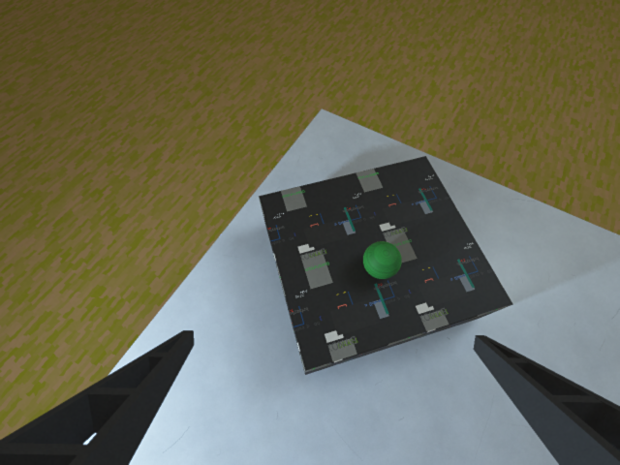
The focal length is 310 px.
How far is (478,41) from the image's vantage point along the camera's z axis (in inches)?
64.75

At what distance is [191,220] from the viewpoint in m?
1.149

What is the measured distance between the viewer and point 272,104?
4.666 feet

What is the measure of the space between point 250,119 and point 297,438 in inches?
50.74

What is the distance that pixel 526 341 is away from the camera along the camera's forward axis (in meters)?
0.389

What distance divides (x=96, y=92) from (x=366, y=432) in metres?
1.754

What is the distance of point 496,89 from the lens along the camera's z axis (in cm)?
147.9

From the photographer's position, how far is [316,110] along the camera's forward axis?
140.5 cm

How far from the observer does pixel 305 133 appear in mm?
540

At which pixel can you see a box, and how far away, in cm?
(337, 278), 34.1 cm

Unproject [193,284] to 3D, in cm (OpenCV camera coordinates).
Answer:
(-15.6, 6.9, 41.8)

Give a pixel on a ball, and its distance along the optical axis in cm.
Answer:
[382,260], 31.1 cm

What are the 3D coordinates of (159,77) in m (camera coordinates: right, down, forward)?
(-0.722, -0.740, 1.494)

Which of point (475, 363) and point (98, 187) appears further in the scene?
point (98, 187)

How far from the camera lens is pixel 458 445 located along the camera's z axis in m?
0.340

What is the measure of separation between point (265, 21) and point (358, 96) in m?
0.744

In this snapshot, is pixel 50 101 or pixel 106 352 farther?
pixel 50 101

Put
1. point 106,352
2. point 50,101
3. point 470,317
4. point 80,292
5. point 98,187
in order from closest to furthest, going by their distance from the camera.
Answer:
point 470,317, point 106,352, point 80,292, point 98,187, point 50,101

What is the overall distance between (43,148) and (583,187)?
2194 mm
